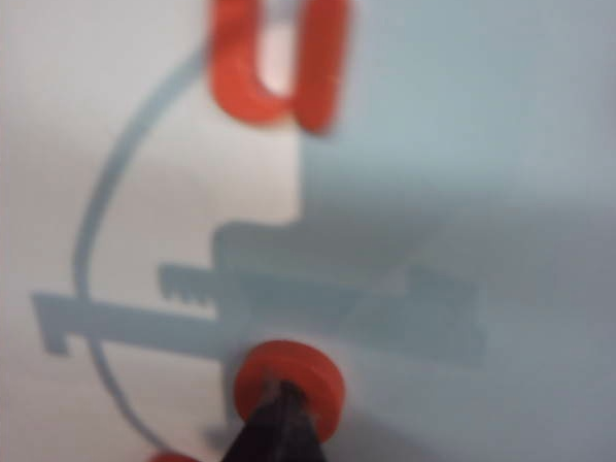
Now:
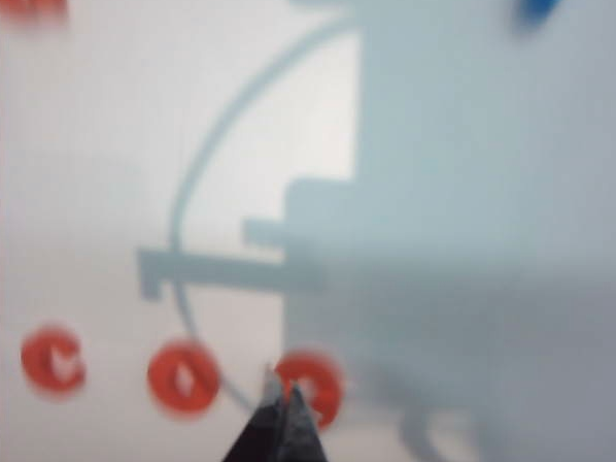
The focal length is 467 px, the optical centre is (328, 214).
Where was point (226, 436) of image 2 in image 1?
out of view
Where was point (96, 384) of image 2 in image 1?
out of view
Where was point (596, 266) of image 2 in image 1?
out of view
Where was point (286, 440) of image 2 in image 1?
on the gripper
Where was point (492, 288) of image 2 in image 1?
out of view
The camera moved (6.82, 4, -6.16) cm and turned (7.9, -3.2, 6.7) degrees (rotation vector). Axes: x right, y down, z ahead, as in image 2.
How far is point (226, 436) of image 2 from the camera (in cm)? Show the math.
In image 1: out of view, so can't triangulate
Estimated depth ≈ 17.0 cm
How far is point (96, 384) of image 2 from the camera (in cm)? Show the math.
In image 1: out of view, so can't triangulate
Estimated depth ≈ 17.4 cm
